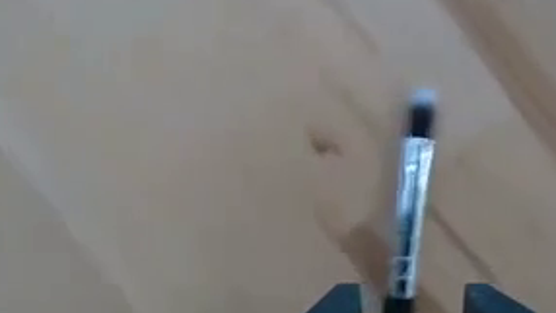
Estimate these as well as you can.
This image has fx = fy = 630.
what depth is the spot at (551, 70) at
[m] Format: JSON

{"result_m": 0.113}

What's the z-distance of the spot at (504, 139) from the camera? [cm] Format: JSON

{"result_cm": 11.6}

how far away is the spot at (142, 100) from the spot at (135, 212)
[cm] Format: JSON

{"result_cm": 2.3}

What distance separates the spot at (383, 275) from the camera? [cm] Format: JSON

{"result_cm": 12.4}

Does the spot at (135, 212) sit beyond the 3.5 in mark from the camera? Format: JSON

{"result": true}

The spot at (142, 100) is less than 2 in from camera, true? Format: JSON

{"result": false}

